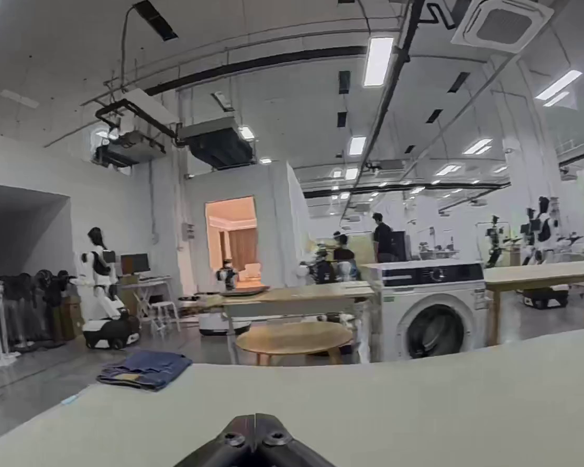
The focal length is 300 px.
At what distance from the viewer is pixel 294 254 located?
21.131 feet

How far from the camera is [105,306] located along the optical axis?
311.7cm

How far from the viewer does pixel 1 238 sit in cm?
409.3

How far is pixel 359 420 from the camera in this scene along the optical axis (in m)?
0.54

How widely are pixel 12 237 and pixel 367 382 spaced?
6.56 metres

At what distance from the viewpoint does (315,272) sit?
2867mm

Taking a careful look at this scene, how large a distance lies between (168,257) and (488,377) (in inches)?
238.88

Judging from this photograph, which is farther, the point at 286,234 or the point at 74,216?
the point at 286,234

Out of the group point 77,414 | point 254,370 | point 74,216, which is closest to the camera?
point 77,414

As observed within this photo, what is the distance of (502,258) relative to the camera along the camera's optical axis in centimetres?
570.1

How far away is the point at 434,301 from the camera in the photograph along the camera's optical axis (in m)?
1.38

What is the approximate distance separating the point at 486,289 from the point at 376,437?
1.27m

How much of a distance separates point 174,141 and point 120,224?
211.6cm

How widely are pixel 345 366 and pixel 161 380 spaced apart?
58.6 centimetres

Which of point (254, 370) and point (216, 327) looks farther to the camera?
point (216, 327)

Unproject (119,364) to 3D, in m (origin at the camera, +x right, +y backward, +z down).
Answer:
(-0.582, -0.821, 0.432)

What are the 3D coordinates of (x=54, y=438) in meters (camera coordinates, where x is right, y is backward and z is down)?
(-0.509, -0.392, 0.429)

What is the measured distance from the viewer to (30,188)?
10.535 ft

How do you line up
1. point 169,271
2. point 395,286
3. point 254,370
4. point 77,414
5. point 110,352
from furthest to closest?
1. point 169,271
2. point 110,352
3. point 395,286
4. point 254,370
5. point 77,414

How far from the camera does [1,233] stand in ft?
13.40

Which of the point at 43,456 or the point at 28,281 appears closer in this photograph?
the point at 43,456

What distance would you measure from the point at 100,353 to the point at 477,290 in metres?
3.79

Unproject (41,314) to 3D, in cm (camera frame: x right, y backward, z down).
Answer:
(-392.0, -342.1, 113.2)
